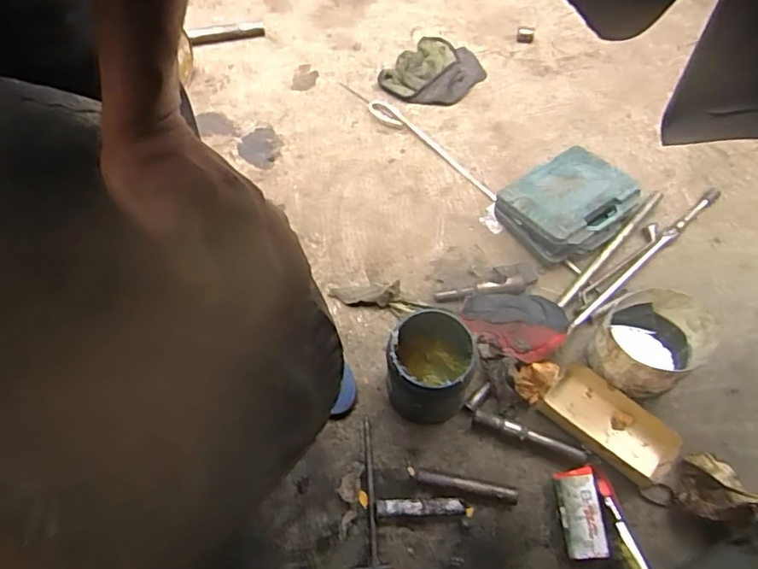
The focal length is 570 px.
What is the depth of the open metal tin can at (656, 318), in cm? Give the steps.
Edge pixels: (687, 295), (618, 389)
Physical size: about 19.9 cm
Apparent size = sqrt((687 - 618)^2 + (389 - 295)^2) = 117 px
Distance = focal length * physical size / apparent size = 570 * 19.9 / 117 = 96.9 cm
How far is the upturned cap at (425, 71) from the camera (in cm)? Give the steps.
Edge pixels: (377, 76), (486, 76)
Physical size: about 25.7 cm
Apparent size = 486 - 377 = 109 px
Distance = focal length * physical size / apparent size = 570 * 25.7 / 109 = 134.4 cm
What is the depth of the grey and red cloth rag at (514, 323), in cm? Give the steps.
Edge pixels: (465, 300), (563, 342)
Physical size: about 19.1 cm
Apparent size = sqrt((563 - 465)^2 + (342 - 300)^2) = 107 px
Distance = focal length * physical size / apparent size = 570 * 19.1 / 107 = 101.7 cm
